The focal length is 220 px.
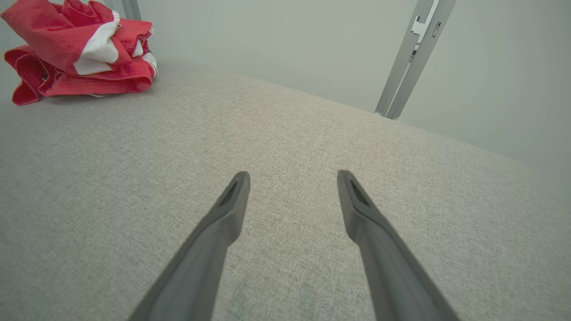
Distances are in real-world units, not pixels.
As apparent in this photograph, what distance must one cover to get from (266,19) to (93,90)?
53.6cm

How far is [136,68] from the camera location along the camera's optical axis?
0.34 m

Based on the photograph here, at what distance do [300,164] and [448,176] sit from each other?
19.2 centimetres

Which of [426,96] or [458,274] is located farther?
[426,96]

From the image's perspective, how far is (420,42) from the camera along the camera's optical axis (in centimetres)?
54.6

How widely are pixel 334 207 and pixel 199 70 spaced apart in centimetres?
41.6

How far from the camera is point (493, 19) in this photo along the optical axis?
462mm

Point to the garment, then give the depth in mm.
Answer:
(80, 54), 272 mm

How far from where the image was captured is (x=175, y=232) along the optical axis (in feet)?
0.62

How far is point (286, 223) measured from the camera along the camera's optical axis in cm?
20.2

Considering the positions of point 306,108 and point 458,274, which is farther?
point 306,108

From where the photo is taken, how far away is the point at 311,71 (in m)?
0.70

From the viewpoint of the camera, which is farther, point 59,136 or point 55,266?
point 59,136

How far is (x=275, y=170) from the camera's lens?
0.25 metres

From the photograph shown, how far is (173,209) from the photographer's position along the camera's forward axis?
0.670ft

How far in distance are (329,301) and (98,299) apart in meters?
0.17

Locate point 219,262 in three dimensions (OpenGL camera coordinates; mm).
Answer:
(-22, -34, -72)

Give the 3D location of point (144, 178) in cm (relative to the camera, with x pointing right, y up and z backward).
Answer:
(-14.7, -2.0, -22.7)
